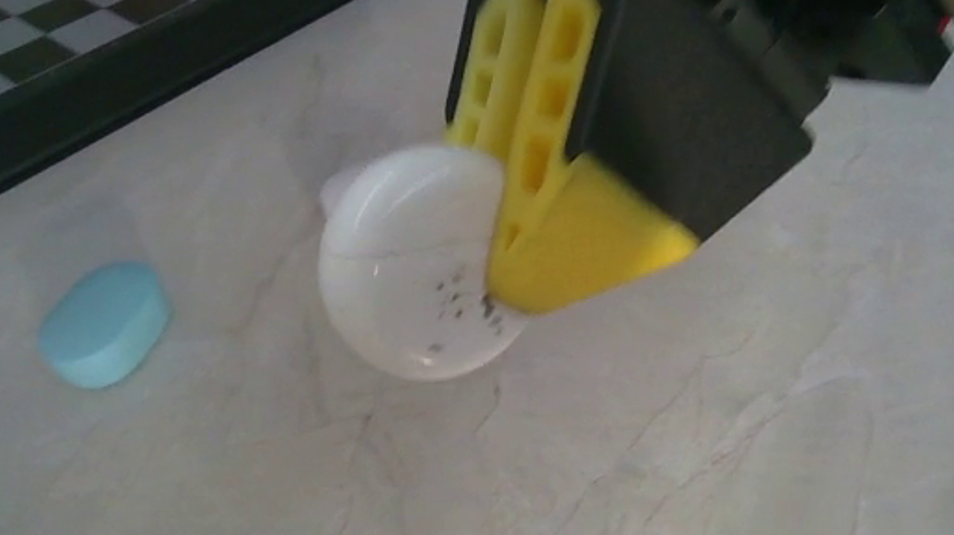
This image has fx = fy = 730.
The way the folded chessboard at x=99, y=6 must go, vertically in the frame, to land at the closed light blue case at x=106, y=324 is down.
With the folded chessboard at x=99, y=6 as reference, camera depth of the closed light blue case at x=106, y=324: closer.
